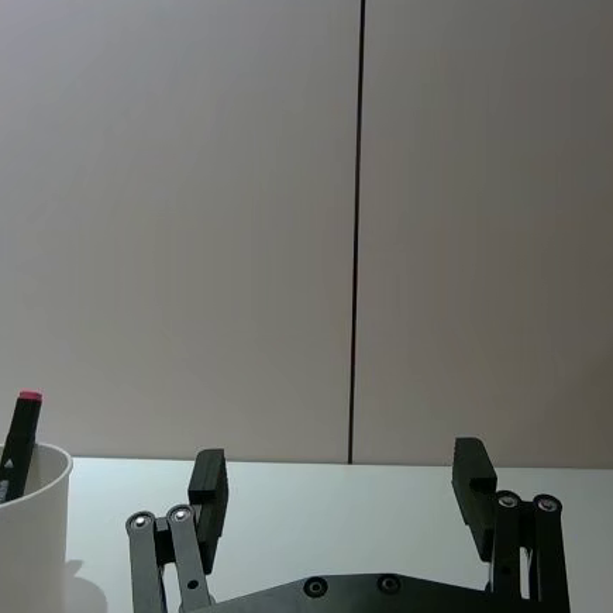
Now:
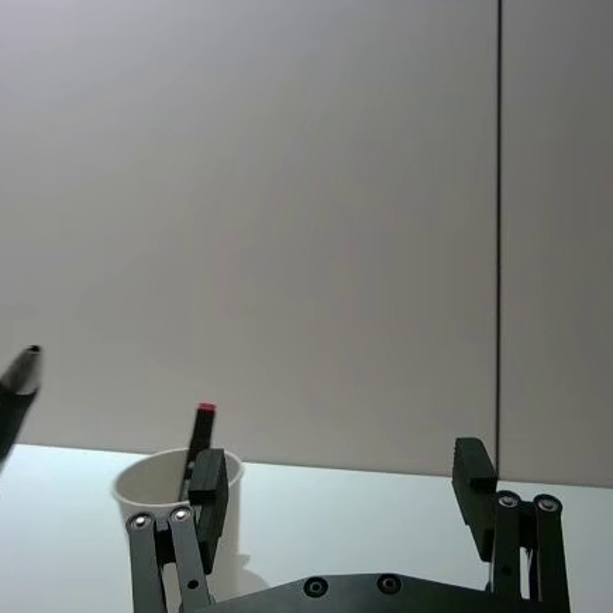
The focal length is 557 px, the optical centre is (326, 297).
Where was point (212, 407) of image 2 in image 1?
[37, 397]
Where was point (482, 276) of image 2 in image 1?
[339, 262]
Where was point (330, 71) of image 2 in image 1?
[188, 34]
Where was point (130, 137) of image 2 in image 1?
out of view
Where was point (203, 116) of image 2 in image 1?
[39, 68]
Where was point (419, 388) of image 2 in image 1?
[274, 374]
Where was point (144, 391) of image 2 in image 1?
out of view
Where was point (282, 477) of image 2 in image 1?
[124, 472]
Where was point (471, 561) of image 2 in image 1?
[321, 548]
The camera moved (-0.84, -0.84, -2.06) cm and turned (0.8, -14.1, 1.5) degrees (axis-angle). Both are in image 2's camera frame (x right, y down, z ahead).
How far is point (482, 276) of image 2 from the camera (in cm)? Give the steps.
Same point in image 1: (339, 262)
Lens distortion: small
Without the rotation = (339, 262) rotated by (-0.8, 14.1, -1.5) degrees = (479, 267)
Disparity in y = 267 - 276 = -9 px, too small to triangulate
Depth ≈ 54.8 cm
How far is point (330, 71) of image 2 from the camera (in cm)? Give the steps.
Same point in image 1: (188, 34)
Lens distortion: small
Without the rotation = (188, 34) rotated by (-0.8, 14.1, -1.5) degrees = (322, 53)
Disparity in y = 53 - 71 = -18 px
Pixels from centre = 53 - 297 = -244 px
Depth = (focal length * move down - pixels from centre * move ahead) / disparity = (557 * (-0.84) - (-244) * (-2.06)) / (-18) = (-467.88 - 502.64) / (-18) = -970.52 / (-18) = 53.9 cm
